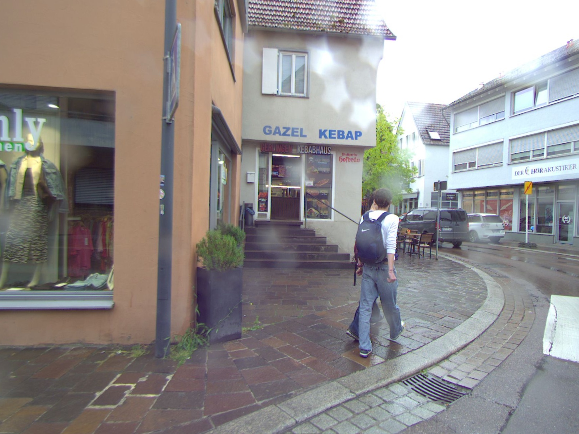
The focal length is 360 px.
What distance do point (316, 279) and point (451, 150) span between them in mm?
20744

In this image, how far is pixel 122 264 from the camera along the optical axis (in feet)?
13.0

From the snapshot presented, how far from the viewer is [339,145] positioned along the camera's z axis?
11.3 meters

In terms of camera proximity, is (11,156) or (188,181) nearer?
(188,181)

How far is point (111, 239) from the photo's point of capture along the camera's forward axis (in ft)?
12.9

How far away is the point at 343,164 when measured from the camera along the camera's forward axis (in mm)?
11318

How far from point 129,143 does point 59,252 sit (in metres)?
2.08

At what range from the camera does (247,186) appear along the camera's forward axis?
11.2 m

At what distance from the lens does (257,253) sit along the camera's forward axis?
362 inches

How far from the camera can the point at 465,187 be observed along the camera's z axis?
25.0m

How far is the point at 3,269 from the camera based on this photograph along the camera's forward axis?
468cm

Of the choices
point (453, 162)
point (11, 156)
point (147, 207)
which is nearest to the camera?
point (147, 207)

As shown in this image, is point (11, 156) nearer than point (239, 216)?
Yes

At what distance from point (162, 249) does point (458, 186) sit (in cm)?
2624

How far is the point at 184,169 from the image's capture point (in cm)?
397

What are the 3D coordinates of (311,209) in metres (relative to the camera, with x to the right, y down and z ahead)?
(0.72, -0.24, 11.34)

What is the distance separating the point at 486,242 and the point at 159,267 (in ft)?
61.2

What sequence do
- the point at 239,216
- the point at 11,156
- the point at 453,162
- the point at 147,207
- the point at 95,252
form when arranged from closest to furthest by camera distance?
the point at 147,207, the point at 11,156, the point at 95,252, the point at 239,216, the point at 453,162

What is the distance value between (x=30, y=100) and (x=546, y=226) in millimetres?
25735

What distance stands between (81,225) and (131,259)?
6.86 ft

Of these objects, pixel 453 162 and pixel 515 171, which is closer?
pixel 515 171

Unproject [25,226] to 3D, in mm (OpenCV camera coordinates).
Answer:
(-3171, 113, 4507)

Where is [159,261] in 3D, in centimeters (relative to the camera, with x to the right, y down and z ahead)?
(-130, 43, 366)
